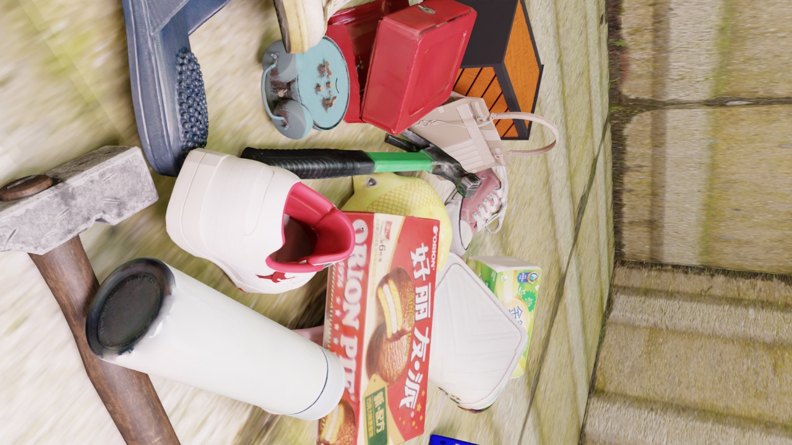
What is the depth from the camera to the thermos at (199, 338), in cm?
42.7
